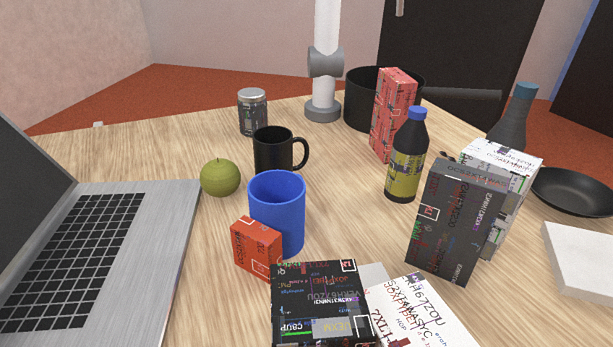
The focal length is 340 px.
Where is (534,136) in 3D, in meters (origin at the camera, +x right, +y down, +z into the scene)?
(1.578, -0.258, 2.371)

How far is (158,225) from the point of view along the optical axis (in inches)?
22.04

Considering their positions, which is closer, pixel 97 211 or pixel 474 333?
pixel 474 333

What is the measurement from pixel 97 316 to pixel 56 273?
0.11m

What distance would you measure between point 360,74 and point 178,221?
0.63m

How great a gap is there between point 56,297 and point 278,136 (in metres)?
0.41

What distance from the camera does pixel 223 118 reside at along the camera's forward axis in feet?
3.00

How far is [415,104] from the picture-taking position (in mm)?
828

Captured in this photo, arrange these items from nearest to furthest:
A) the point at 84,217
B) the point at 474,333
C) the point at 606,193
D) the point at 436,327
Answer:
the point at 436,327, the point at 474,333, the point at 84,217, the point at 606,193

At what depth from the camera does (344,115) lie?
91.1 centimetres

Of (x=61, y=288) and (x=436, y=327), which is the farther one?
(x=61, y=288)

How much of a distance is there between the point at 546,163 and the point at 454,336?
2.27 metres

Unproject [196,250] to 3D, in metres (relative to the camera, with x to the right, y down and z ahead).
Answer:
(-0.170, 0.120, 0.533)

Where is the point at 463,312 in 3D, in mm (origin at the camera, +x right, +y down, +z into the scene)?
(207, 184, 454)

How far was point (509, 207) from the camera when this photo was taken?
466mm

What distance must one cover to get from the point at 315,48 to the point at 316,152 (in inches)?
10.18

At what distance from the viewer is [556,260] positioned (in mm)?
507

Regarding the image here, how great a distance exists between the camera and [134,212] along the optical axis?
0.58m

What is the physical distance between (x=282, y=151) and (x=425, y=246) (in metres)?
0.28

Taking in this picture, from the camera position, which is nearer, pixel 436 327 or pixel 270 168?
pixel 436 327

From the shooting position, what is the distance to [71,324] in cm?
41.4

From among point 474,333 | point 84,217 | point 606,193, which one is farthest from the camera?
point 606,193

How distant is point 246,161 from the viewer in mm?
744
